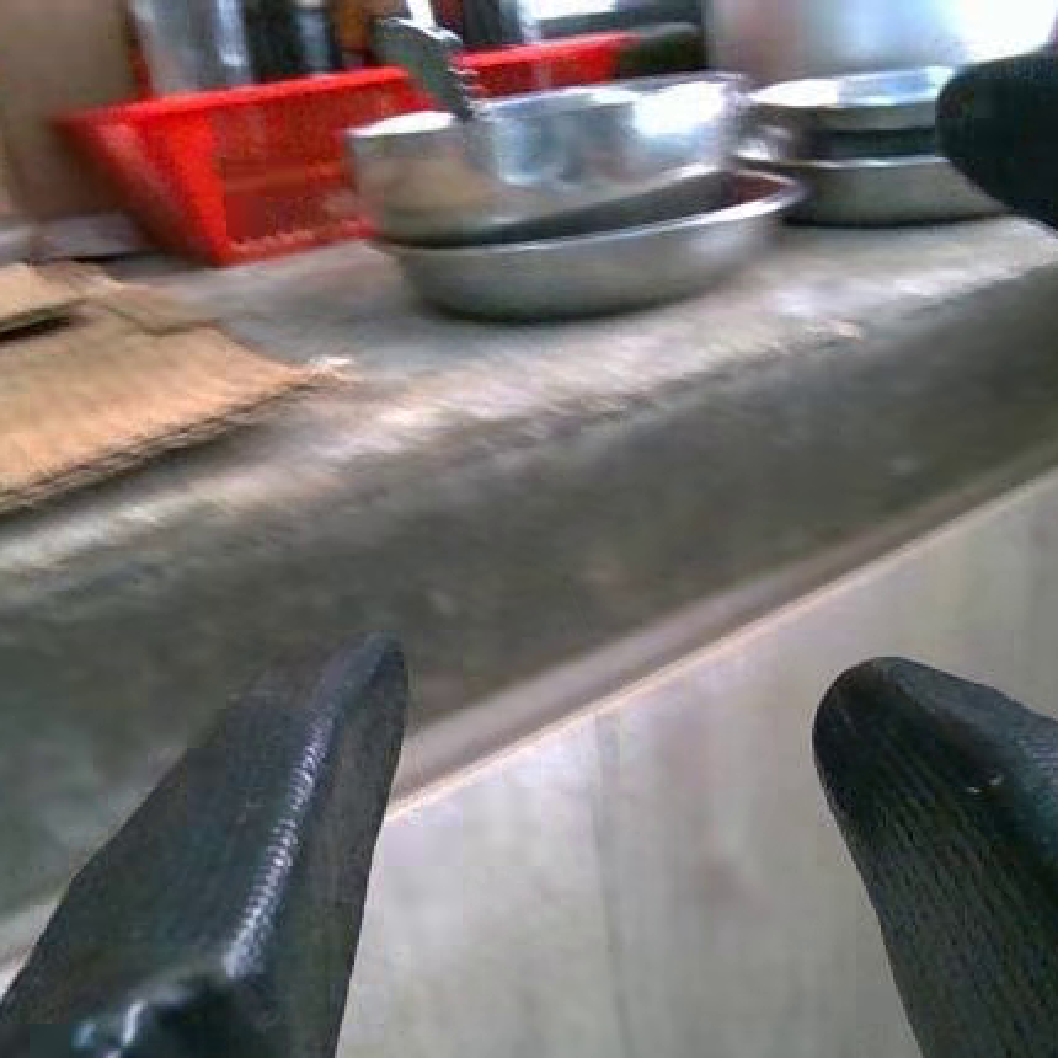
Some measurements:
Based on the photo, the length of the steel bowl @ 554,161 is estimated at 13.5cm.
